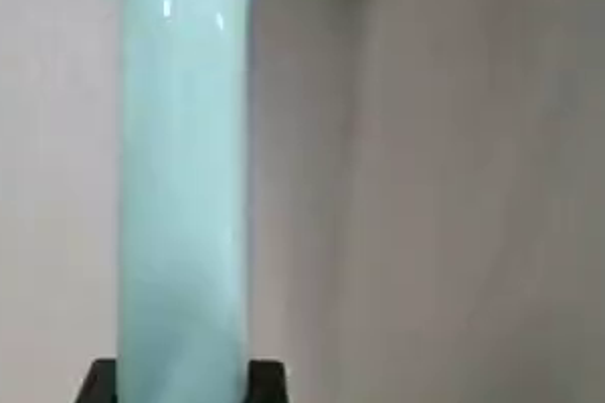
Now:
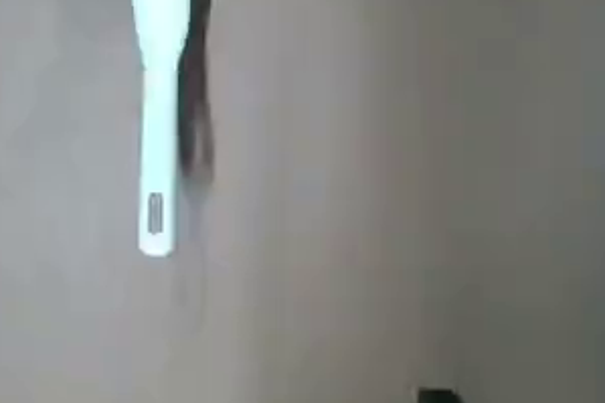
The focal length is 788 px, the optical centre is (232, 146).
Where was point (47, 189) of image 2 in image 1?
[2, 233]
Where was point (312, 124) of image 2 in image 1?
[520, 95]
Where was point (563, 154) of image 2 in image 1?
out of view
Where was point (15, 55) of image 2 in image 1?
out of view
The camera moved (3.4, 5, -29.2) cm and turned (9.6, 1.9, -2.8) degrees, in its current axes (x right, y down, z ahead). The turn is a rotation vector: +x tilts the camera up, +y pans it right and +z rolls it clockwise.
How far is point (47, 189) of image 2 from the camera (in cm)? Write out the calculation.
In image 1: (2, 233)
Lens distortion: small
Without the rotation = (2, 233) rotated by (-9.6, -1.9, 2.8) degrees = (-42, 359)
Shift in y = 359 - 189 = 170 px
Pixels from centre = 359 - 146 = 213 px
Depth = (focal length * move down - pixels from centre * move ahead) / shift = (788 * 5 - 213 * (-29.2)) / 170 = (3940 - (-6219.6)) / 170 = 10159.6 / 170 = 59.8 cm
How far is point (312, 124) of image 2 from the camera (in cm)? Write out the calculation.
In image 1: (520, 95)
Lens distortion: small
Without the rotation = (520, 95) rotated by (-9.6, -1.9, 2.8) degrees = (491, 241)
Shift in x = 491 - 312 = 179 px
Pixels from centre = 491 - 232 = 259 px
Depth = (focal length * move right - pixels from centre * move ahead) / shift = (788 * 3.4 - 259 * (-29.2)) / 179 = (2679.2 - (-7562.8)) / 179 = 10242 / 179 = 57.2 cm
